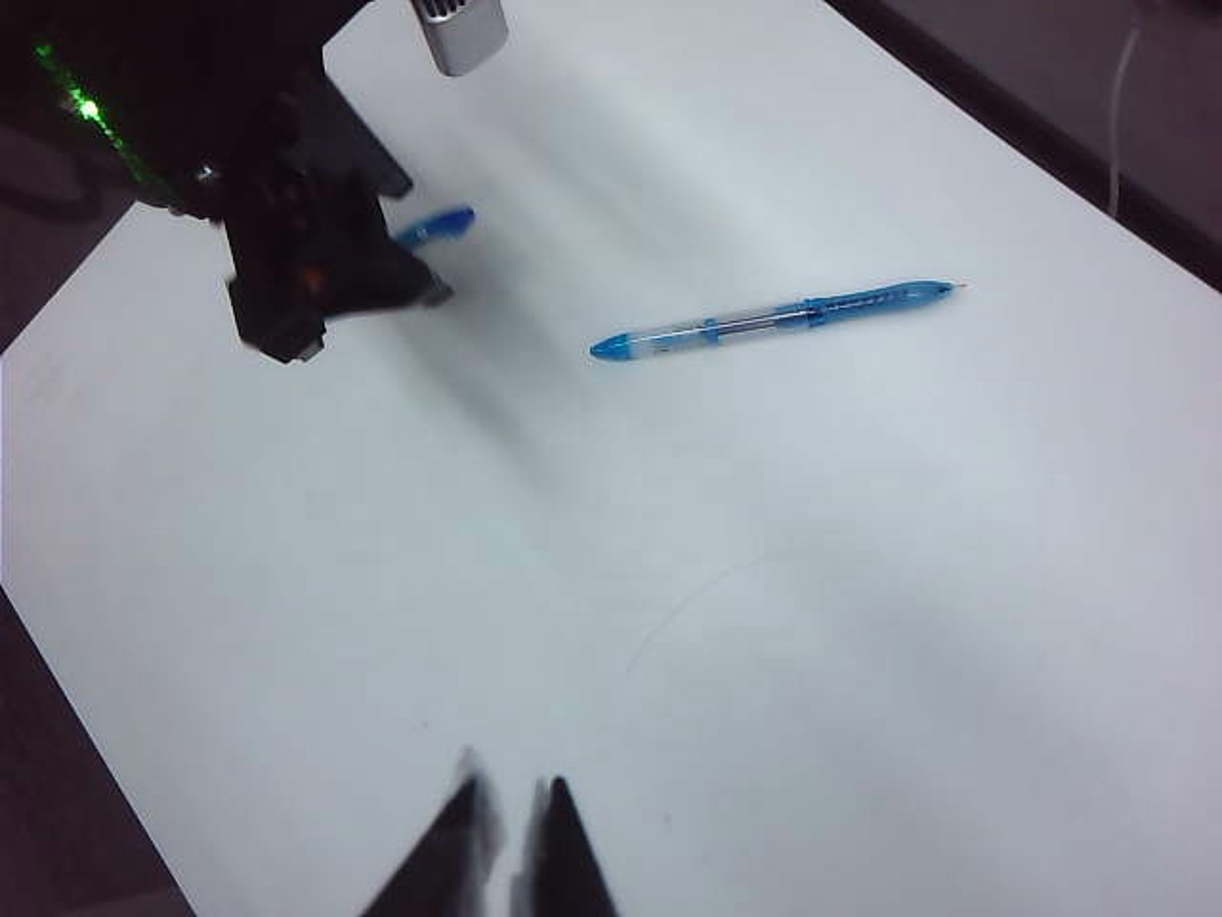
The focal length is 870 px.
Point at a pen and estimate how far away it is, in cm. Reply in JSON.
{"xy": [764, 318], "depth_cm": 33.9}
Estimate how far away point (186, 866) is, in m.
0.361
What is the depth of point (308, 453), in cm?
38.3
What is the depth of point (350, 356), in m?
0.387
